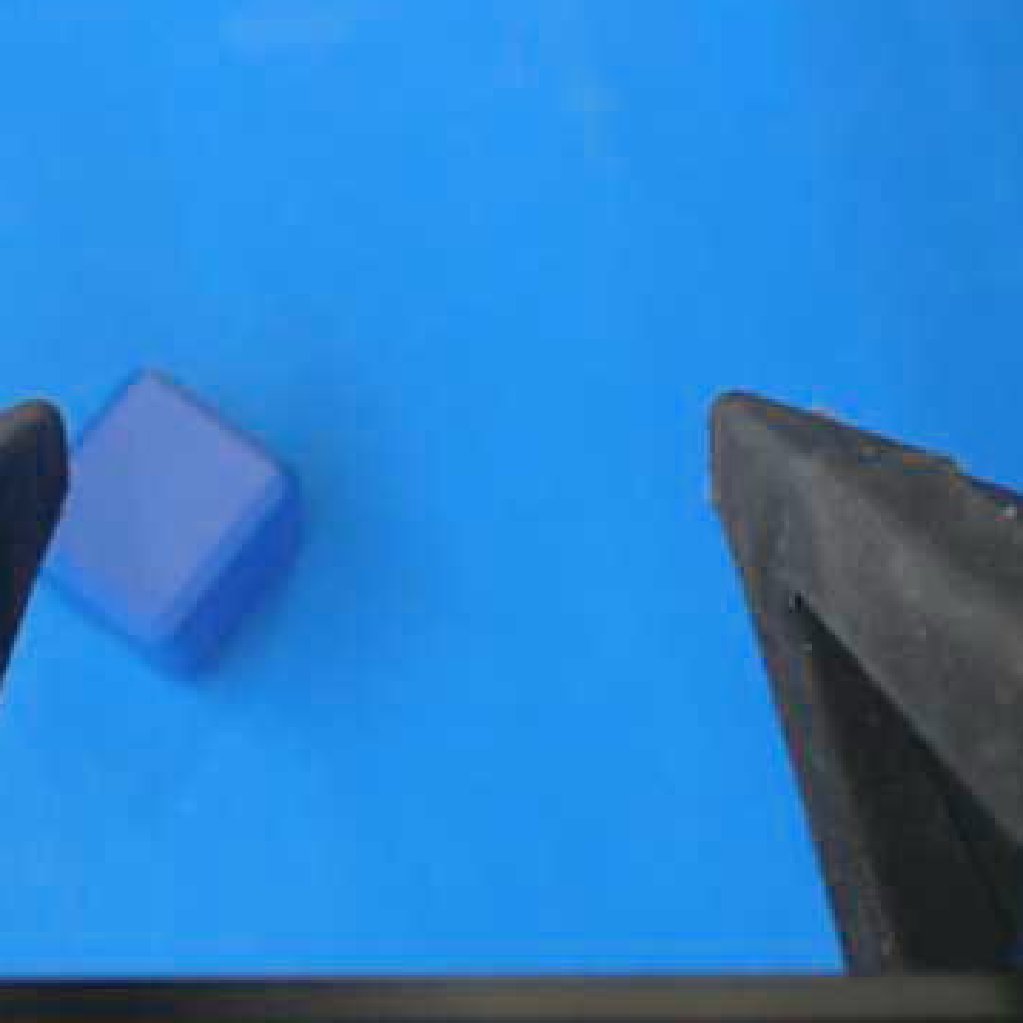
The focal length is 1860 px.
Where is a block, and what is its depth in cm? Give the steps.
Pixel: (178, 531)
Opposite edges: (99, 615), (235, 428)
Apparent span = √((235 − 99)² + (615 − 428)²) = 231 px
Actual span ≈ 4.2 cm
Depth = focal length × actual span / apparent span = 1860 × 4.2 / 231 = 33.8 cm
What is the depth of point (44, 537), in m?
0.153
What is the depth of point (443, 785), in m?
0.358
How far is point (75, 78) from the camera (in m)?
0.408
